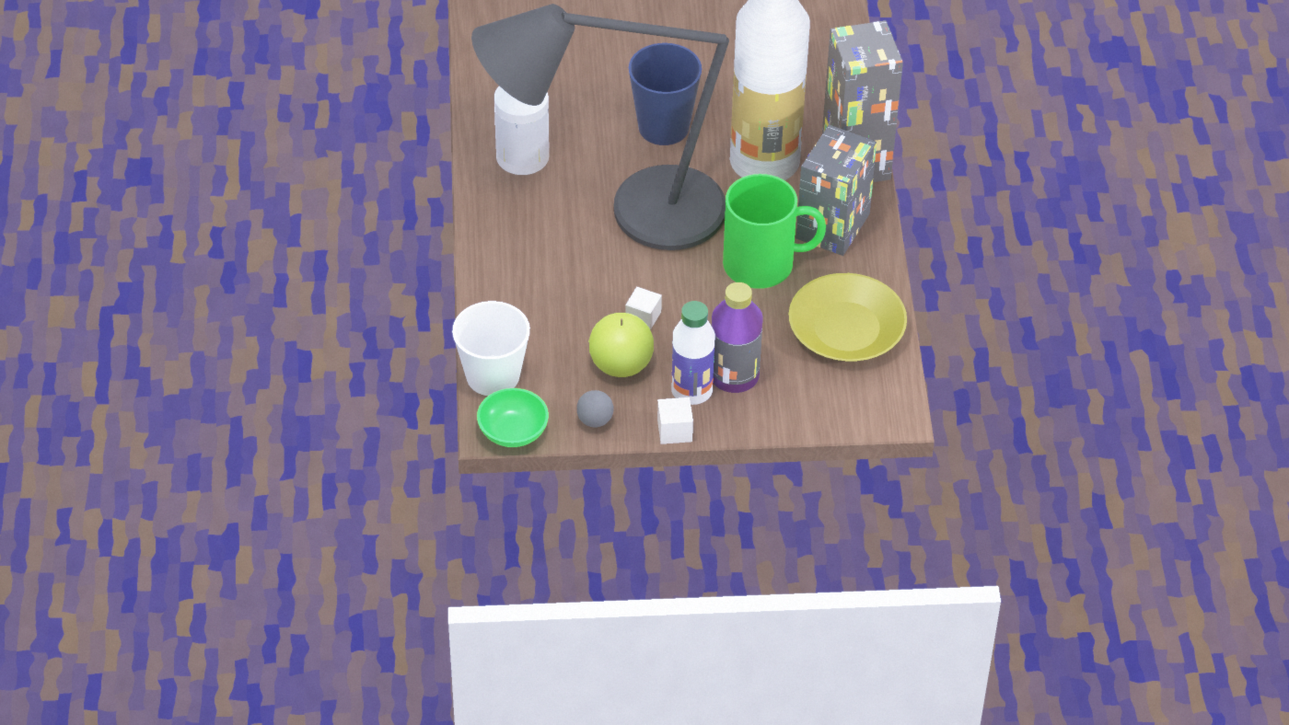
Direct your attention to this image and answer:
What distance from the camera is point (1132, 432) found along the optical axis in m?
4.77

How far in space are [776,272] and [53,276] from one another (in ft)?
5.53

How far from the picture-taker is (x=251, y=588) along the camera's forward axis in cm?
454.9

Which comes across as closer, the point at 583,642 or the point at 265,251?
the point at 583,642

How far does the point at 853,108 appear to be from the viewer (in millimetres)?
3709

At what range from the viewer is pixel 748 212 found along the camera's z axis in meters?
3.71

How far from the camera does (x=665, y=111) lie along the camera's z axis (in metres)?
3.80

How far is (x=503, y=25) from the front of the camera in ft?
11.49

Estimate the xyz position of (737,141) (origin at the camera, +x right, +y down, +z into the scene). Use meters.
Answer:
(0.114, -0.273, 3.785)

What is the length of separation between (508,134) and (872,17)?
5.690 feet

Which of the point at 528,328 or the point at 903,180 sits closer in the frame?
the point at 528,328

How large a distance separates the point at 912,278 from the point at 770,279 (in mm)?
1315

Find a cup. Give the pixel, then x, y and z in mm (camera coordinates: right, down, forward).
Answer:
(492, 345), at (-179, -20, 3608)

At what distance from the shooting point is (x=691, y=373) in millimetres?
3535

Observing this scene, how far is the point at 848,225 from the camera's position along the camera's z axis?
3.71 meters

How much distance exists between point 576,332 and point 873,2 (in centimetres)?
191.5

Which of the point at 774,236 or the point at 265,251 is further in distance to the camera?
the point at 265,251

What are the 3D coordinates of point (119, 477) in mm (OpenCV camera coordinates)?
(-800, 175, 4684)
